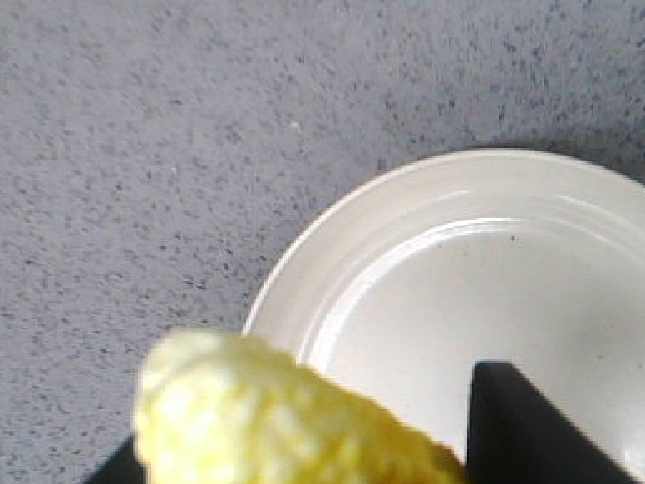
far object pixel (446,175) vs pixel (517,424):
Pixel (446,175).
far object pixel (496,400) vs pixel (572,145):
Pixel (572,145).
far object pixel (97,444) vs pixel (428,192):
Pixel (97,444).
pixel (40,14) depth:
41.6 cm.
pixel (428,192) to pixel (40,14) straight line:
23.1 cm.
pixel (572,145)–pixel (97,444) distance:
24.4 cm.
